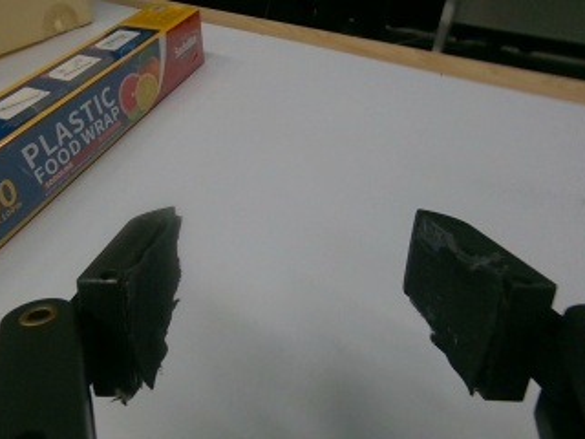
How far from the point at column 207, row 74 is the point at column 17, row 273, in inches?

My estimate is 10.1 in.

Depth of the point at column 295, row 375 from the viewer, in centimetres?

Its depth is about 17.6 cm.

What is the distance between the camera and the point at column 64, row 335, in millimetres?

I'd estimate 59 mm.

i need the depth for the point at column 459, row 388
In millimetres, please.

Close to 177 mm.

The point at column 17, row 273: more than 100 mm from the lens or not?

Yes

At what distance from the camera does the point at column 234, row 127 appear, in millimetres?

Estimated at 317 mm.

